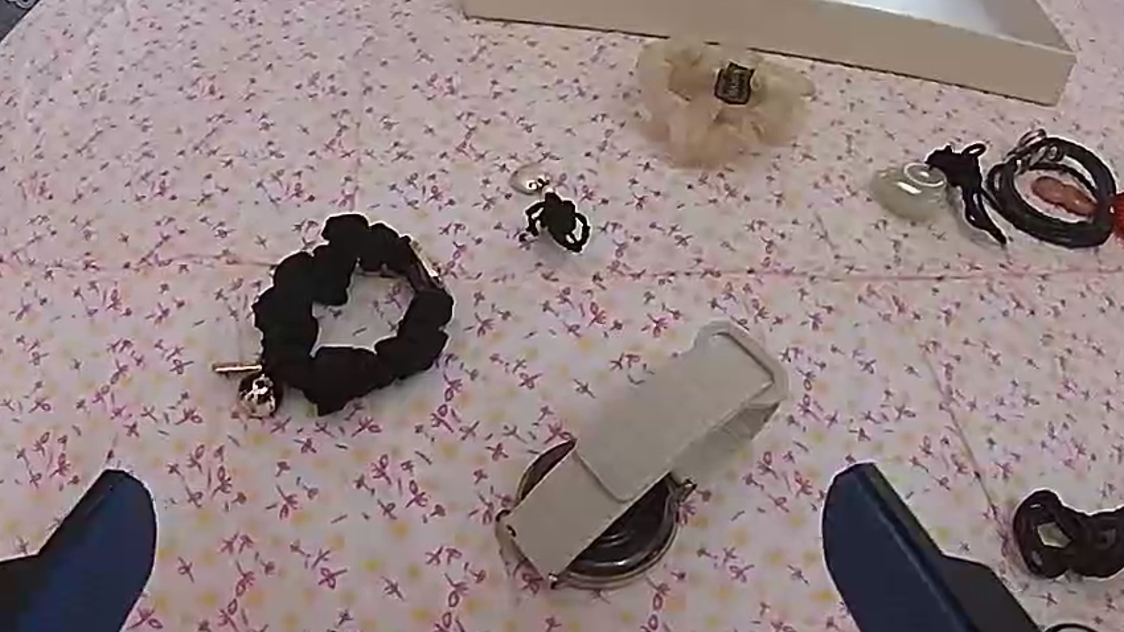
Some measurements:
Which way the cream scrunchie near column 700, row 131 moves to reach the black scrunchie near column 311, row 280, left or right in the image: left.
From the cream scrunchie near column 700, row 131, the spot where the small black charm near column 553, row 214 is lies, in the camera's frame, 6 cm to the left, 3 cm down and 3 cm back.
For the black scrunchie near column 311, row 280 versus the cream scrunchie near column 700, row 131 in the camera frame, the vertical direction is down.
